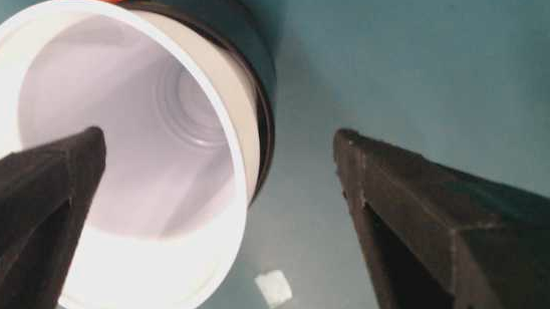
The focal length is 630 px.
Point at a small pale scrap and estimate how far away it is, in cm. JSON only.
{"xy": [274, 287], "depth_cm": 26.5}
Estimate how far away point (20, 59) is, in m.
0.16
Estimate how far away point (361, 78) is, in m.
0.23
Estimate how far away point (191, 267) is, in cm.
17.2
